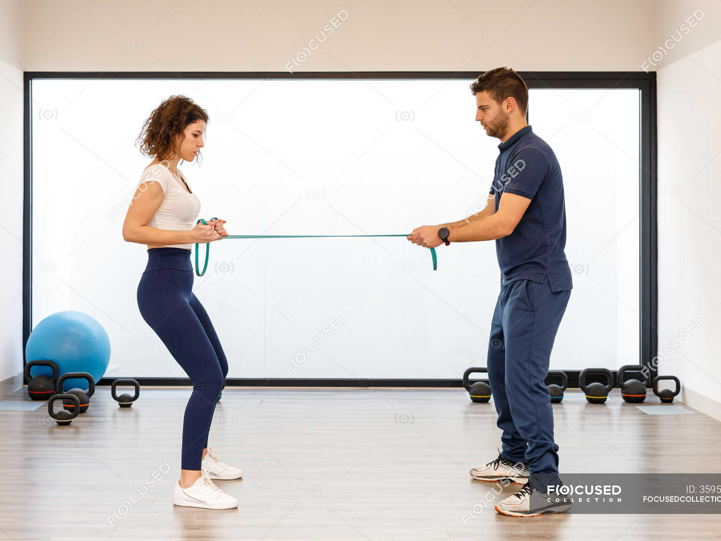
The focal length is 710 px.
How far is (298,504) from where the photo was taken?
8.80 feet

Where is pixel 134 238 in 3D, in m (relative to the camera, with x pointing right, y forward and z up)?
(-0.81, 2.54, 0.11)

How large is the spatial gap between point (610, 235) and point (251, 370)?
106 inches

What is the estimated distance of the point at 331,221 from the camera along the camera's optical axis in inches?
195

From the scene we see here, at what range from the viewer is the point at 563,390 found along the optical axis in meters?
4.58

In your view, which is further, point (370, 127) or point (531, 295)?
point (370, 127)

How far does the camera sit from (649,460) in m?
3.25

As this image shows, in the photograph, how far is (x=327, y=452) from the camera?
3.38 meters

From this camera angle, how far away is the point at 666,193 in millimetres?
4780

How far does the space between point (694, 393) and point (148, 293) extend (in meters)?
3.39

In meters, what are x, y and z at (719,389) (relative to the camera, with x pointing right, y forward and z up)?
(2.04, 4.02, -0.67)

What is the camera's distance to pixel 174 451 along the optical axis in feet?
11.2

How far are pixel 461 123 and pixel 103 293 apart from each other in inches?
110

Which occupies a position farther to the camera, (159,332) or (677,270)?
(677,270)

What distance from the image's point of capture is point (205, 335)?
2.59 meters

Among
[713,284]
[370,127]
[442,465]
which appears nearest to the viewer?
[442,465]

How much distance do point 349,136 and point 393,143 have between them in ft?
1.03

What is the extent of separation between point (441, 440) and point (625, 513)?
44.4 inches

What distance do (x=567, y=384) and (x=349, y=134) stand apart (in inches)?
89.9

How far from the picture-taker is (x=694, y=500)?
2728mm

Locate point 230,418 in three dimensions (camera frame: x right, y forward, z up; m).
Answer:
(-0.75, 4.07, -0.85)

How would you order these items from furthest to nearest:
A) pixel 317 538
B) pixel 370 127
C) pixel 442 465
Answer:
pixel 370 127 > pixel 442 465 > pixel 317 538

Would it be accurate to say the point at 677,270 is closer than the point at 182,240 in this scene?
No
